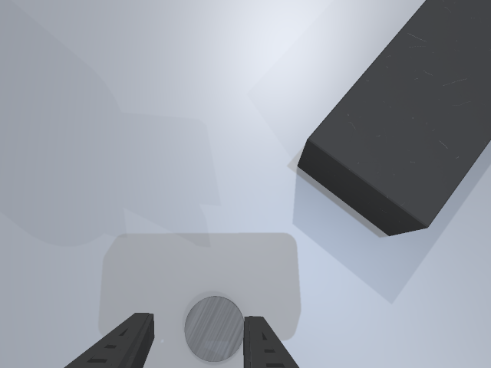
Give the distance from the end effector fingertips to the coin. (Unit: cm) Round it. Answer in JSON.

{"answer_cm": 3}

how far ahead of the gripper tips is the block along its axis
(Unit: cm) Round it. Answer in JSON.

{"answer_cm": 3}

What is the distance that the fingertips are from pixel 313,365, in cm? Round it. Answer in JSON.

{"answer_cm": 5}

